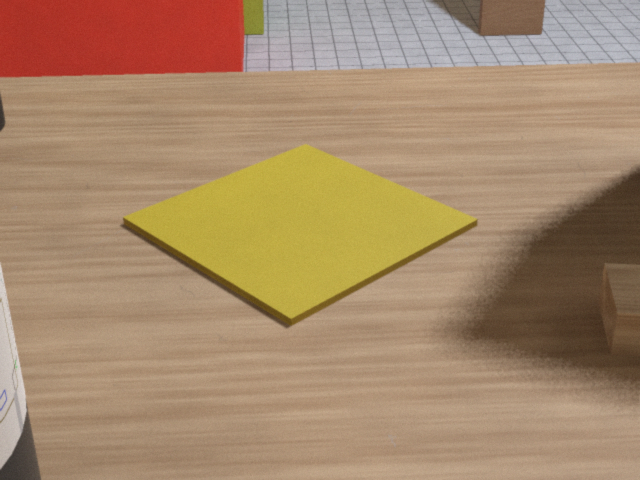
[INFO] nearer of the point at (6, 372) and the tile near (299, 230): The point at (6, 372).
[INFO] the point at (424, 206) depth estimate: 42 cm.
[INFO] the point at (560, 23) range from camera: 266 cm.
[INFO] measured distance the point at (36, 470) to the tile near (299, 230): 17 cm.
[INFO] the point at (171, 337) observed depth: 34 cm.
